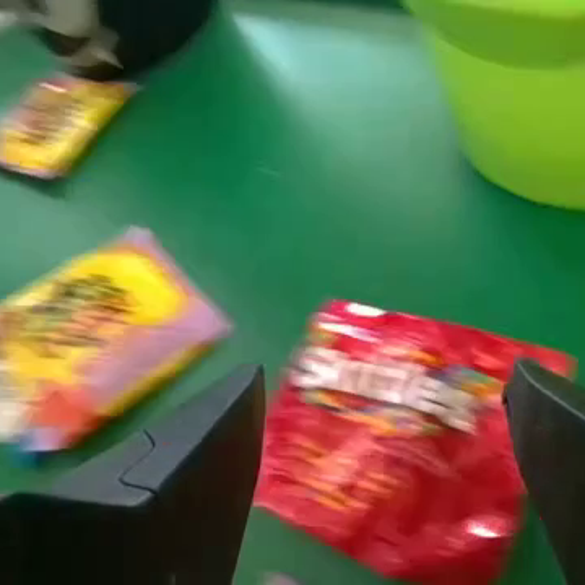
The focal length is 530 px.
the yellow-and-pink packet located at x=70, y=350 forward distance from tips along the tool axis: 0.078 m.
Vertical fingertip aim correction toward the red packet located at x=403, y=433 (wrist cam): Down.
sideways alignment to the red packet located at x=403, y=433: Right 0.006 m.
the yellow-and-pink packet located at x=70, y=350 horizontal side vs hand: Left.
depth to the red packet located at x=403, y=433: 0.146 m.
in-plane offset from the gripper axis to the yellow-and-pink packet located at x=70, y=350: Left 0.110 m / down 0.031 m.
